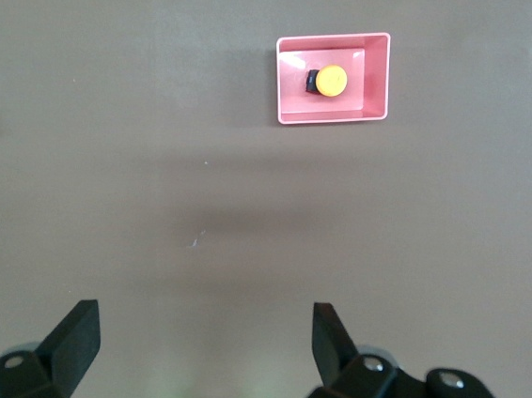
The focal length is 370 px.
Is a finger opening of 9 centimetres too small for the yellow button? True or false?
false
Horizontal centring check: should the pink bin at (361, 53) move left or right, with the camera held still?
left
